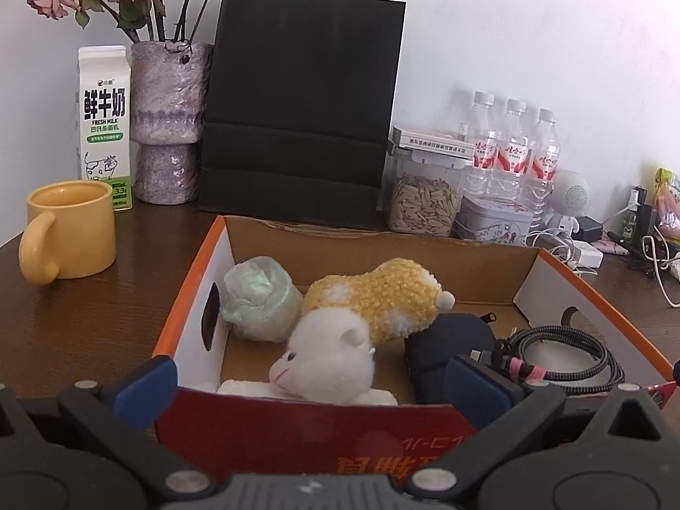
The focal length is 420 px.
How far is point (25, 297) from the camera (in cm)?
32.7
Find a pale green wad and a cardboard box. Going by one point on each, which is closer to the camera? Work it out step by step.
Pale green wad: at (261, 299), depth ~ 29.3 cm
Cardboard box: at (314, 428), depth ~ 17.5 cm
Compare the depths: 17.5 < 29.3
Answer: cardboard box
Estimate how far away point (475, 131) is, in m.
0.629
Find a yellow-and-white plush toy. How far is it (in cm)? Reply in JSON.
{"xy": [363, 309], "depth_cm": 28.0}
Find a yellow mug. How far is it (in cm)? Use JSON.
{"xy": [69, 230], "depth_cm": 34.8}
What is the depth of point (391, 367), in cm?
30.3
